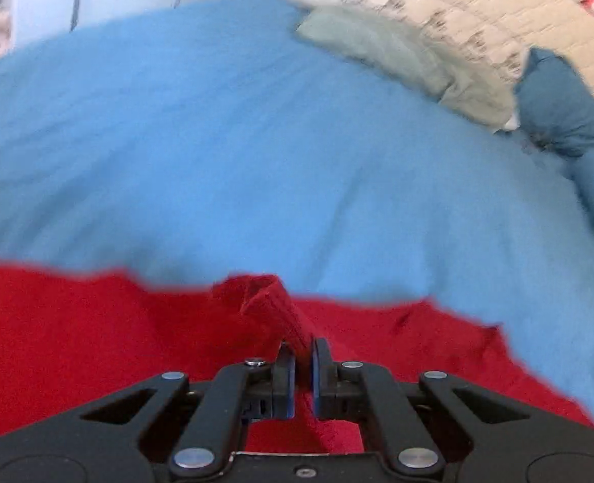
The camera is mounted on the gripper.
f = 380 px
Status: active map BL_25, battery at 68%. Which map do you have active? The active map is BL_25.
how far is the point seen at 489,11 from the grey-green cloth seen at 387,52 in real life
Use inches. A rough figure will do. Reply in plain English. Approximately 20 inches.
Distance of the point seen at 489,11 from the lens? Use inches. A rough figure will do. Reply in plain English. Estimated at 38 inches.
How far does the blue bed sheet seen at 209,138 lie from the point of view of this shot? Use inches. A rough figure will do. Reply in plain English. 16 inches.
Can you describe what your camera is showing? My gripper is holding a pinched fold of red fabric in front of a broad blue sheet, with a grey-green cloth and a beige patterned, quilted surface farther back.
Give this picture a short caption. A black gripper pinches a fold of red cloth beside a blue bed sheet.
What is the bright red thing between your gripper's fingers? It is a piece of red fabric, pinched up into a fold.
